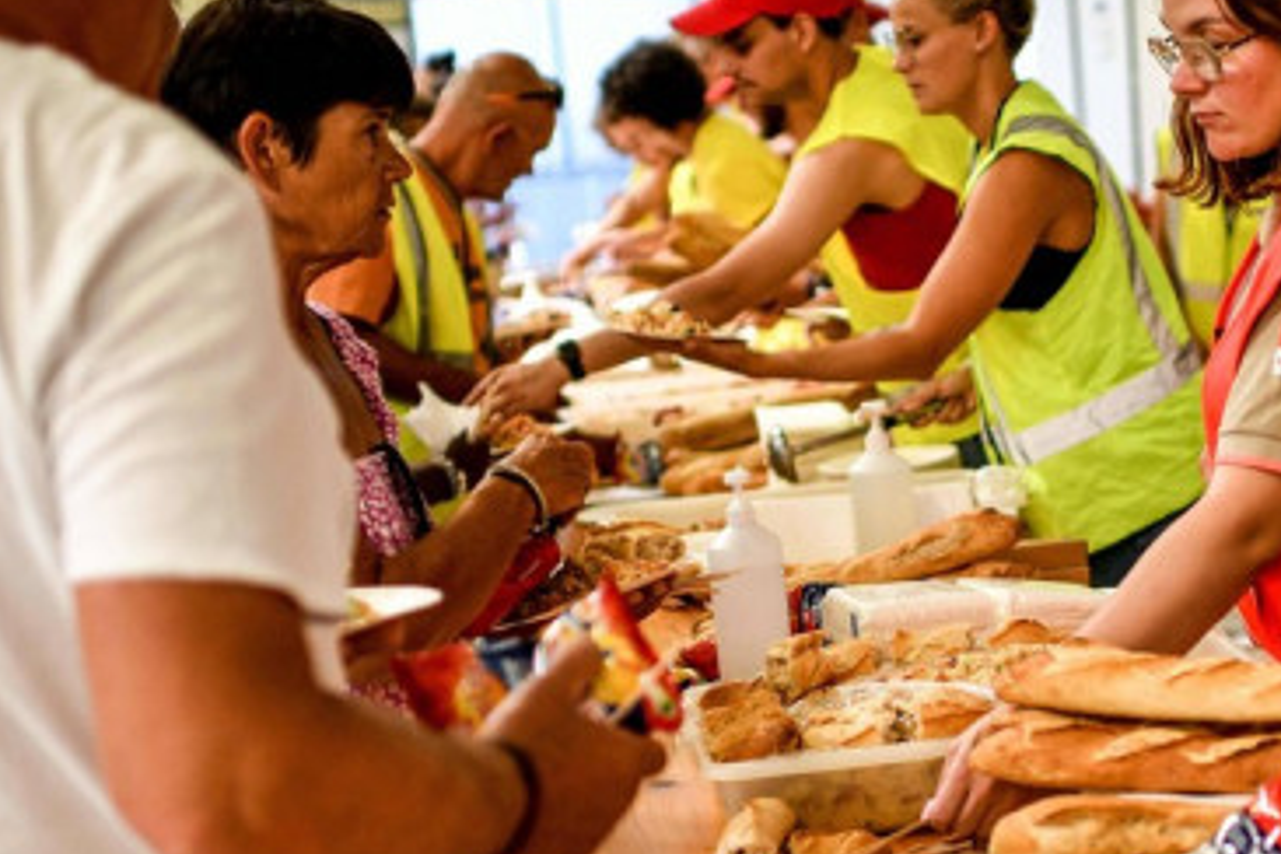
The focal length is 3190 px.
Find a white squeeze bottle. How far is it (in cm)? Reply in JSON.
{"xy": [747, 586], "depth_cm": 255.3}
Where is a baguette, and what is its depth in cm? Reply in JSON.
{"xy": [1195, 831], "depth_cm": 192.6}
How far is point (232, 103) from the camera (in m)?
2.477
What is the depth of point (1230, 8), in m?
2.302
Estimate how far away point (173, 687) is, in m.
1.392
